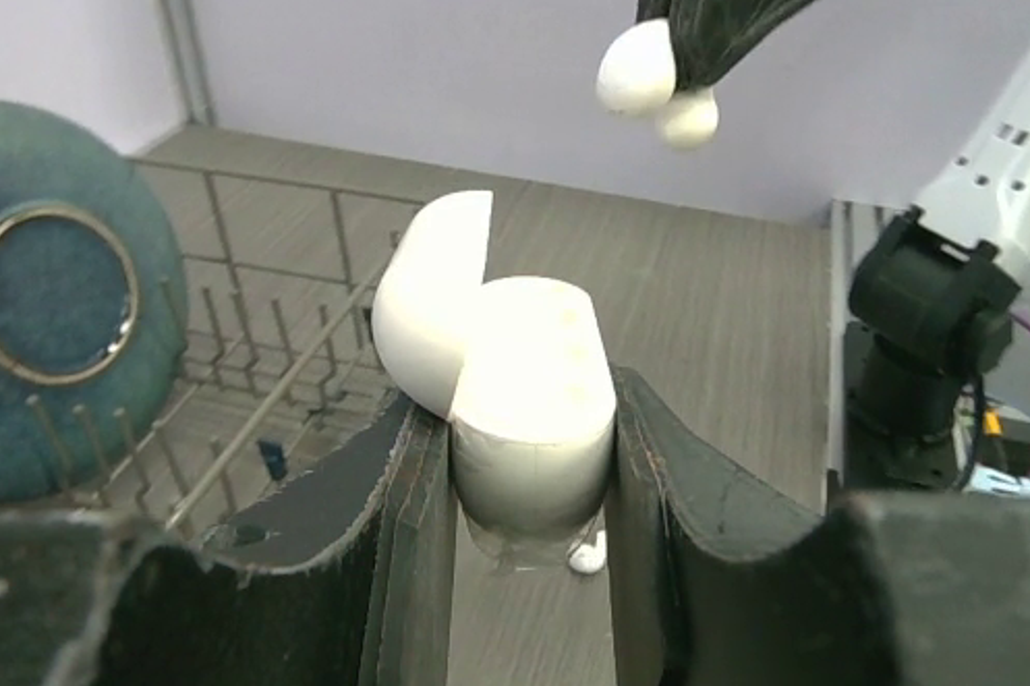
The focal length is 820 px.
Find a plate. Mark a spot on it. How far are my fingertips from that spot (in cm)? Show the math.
Where the fingertips would meet: at (530, 380), depth ≈ 14.9 cm
Plate: at (34, 264), depth ≈ 41.1 cm
Forward = object depth - fingertip depth = 41.1 - 14.9 = 26.2 cm
Right of the fingertips ≈ -25.9 cm
Down from the fingertips ≈ -2.6 cm
Straight-line distance = sqrt(forward^2 + right^2 + down^2) = sqrt(26.2^2 + (-25.9)^2 + (-2.6)^2) = 36.9 cm
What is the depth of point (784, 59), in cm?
73.8
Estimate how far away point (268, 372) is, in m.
0.573
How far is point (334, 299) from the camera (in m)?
0.649
